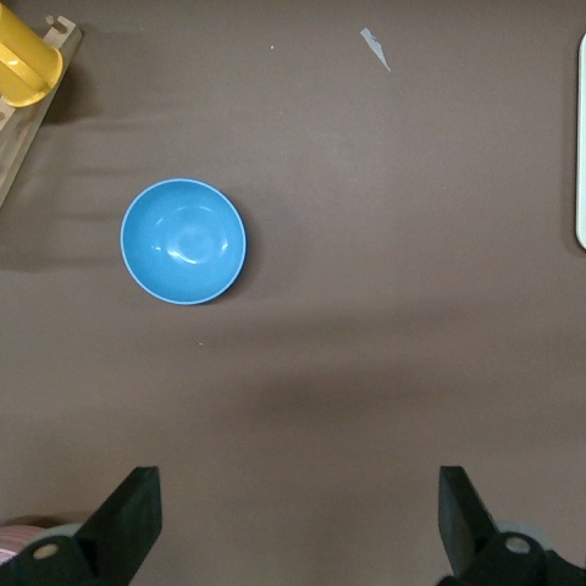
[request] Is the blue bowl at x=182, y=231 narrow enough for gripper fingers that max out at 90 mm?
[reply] no
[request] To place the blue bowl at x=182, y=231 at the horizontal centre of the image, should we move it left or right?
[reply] right
